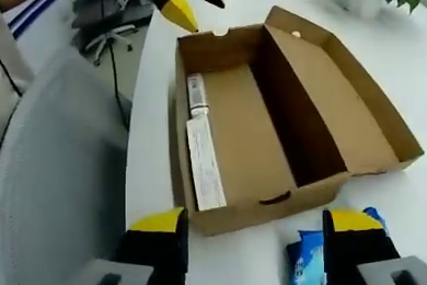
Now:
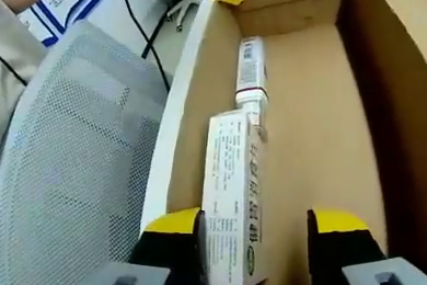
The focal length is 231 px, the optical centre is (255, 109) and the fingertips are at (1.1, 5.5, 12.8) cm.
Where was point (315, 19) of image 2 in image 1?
[237, 63]
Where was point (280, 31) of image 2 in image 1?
[215, 70]
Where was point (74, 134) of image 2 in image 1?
[56, 140]
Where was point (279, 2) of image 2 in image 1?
[215, 50]
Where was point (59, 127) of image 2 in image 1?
[45, 133]
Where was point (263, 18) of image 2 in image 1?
[203, 60]
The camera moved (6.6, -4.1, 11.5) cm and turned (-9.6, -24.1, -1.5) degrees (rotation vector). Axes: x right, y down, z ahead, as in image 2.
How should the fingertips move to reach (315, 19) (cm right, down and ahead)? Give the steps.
In image 1: (237, 63)
Lens distortion: too large to triangulate
Depth ≈ 26.1 cm
Right of the camera ≈ 7.5 cm
Down from the camera ≈ -11.1 cm
Offset = (right, down, depth) − fingertips = (7.5, -11.1, 26.1) − (1.1, 5.5, 12.8) = (6.4, -16.6, 13.3) cm
Between the fingers? no
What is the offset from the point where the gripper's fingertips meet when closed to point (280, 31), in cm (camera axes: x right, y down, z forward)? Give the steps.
In image 1: (215, 70)
Lens distortion: too large to triangulate
Depth ≈ 28.0 cm
Right of the camera ≈ 3.3 cm
Down from the camera ≈ -10.0 cm
Offset = (right, down, depth) − fingertips = (3.3, -10.0, 28.0) − (1.1, 5.5, 12.8) = (2.2, -15.5, 15.2) cm
Between the fingers? no
